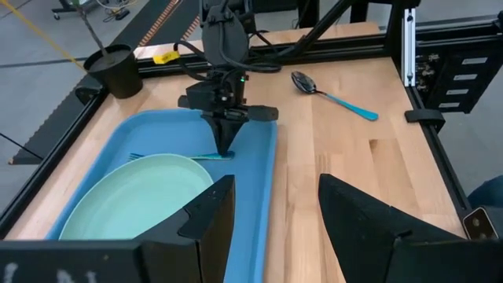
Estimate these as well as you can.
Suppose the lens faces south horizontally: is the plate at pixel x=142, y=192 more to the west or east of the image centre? east
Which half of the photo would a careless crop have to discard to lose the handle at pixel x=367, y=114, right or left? right
